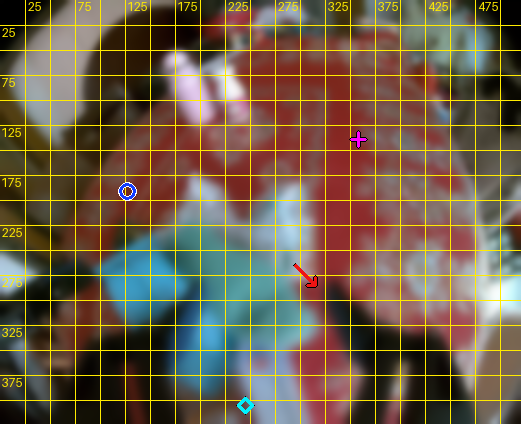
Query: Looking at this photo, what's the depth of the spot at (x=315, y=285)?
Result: 18.1 cm.
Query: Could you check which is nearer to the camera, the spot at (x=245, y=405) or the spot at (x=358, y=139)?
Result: The spot at (x=245, y=405).
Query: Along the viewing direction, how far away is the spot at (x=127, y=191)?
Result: 31.6 cm.
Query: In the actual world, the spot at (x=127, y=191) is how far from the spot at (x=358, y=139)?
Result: 41.2 cm.
